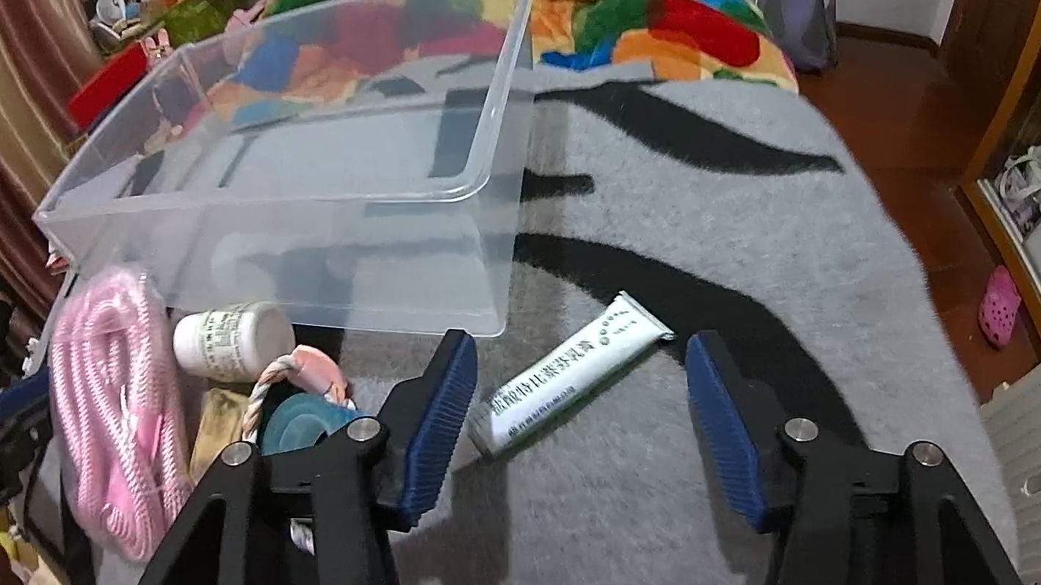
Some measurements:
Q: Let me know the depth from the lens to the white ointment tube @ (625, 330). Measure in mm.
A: around 141 millimeters
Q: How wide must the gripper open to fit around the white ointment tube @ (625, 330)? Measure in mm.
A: around 16 millimeters
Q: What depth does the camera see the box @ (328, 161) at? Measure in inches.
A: around 8.6 inches
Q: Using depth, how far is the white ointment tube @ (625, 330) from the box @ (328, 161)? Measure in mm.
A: around 183 millimeters
